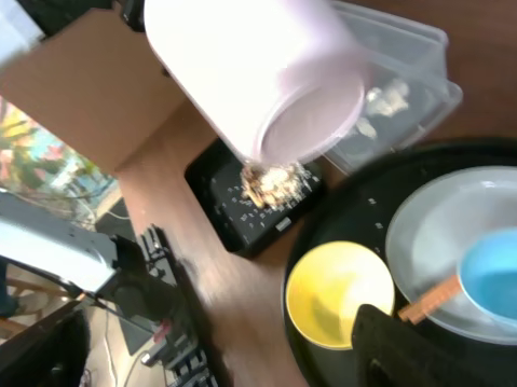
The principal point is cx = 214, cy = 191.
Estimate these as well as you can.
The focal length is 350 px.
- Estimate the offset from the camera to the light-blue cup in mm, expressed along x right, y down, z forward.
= [256, 62, 298]
